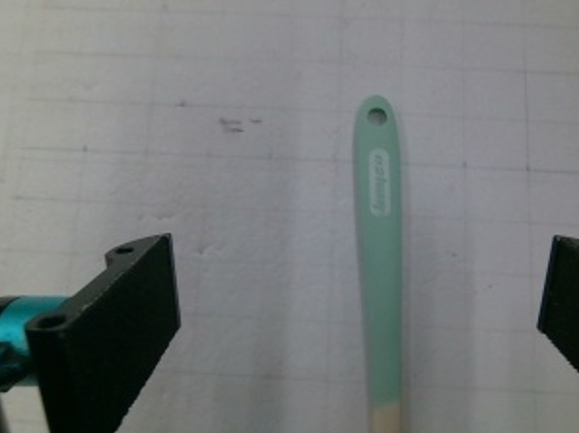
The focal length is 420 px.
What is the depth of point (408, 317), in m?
0.15
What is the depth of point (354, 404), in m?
0.14
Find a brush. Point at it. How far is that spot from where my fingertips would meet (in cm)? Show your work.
Where the fingertips would meet: at (353, 260), depth ≈ 11.4 cm
Brush: at (381, 263), depth ≈ 15.1 cm
Forward = object depth - fingertip depth = 15.1 - 11.4 = 3.7 cm
Right of the fingertips ≈ 1.3 cm
Down from the fingertips ≈ 0.3 cm
Total distance = √(forward² + right² + down²) = √(3.7² + 1.3² + 0.3²) = 3.9 cm
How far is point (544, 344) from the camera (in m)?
0.15
